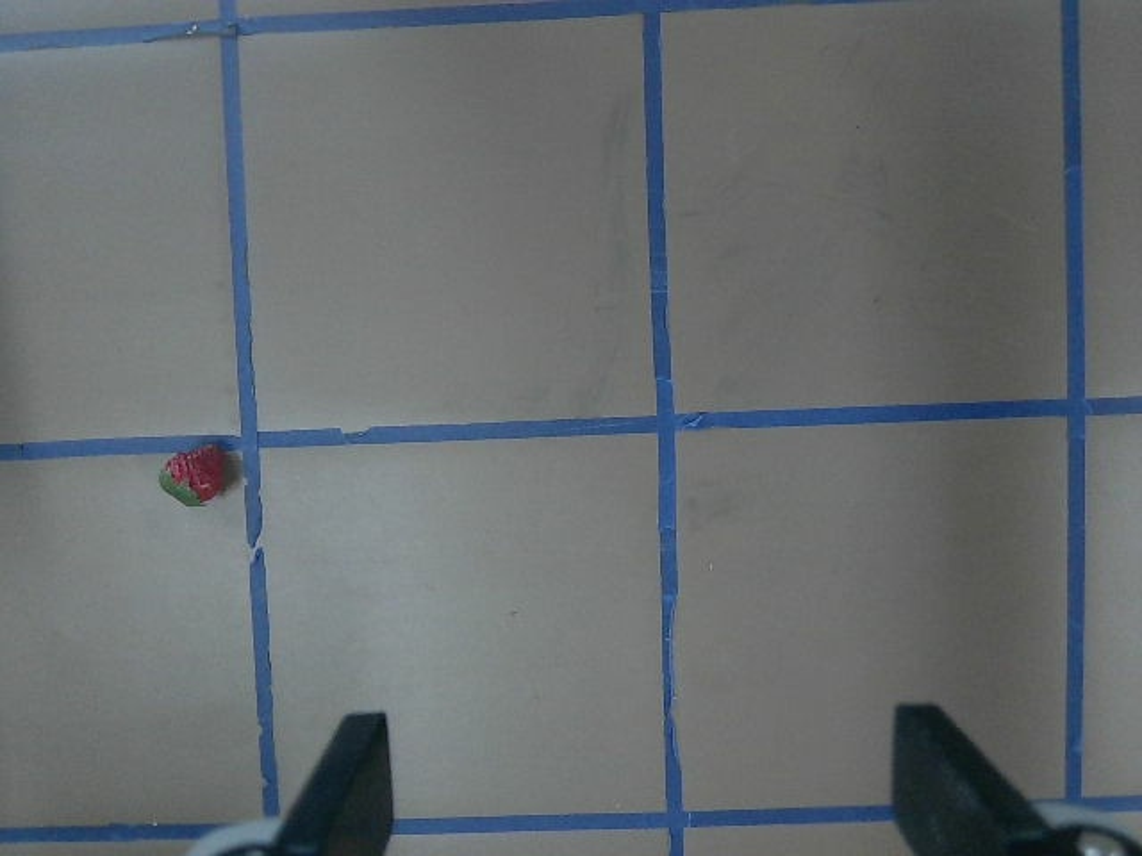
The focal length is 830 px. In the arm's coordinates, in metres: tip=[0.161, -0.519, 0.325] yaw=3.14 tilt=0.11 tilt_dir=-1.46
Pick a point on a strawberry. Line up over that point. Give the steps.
Strawberry: pixel (191, 477)
Where the gripper would land: (608, 531)
Gap right in the picture ≈ -0.230 m
Gap up in the picture ≈ 0.040 m
Picture right, in the arm's axes = (cos(yaw), sin(yaw)) = (cos(3.14), sin(3.14)) = (-1.000, 0.002)
Picture up, in the arm's axes = (-sin(yaw), cos(yaw)) = (-0.002, -1.000)
Move = gap right · picture right + gap up · picture up = -0.230 · (-1.000, 0.002) + 0.040 · (-0.002, -1.000) = (0.230, -0.040) m
New position = tip + move = (0.161, -0.519) + (0.230, -0.040) = (0.391, -0.559) m
Length of the move = √(0.230² + (-0.040)²) = 0.233 m
Lined up already (within 0.02 m)? 0.233 ≥ 0.02, so no
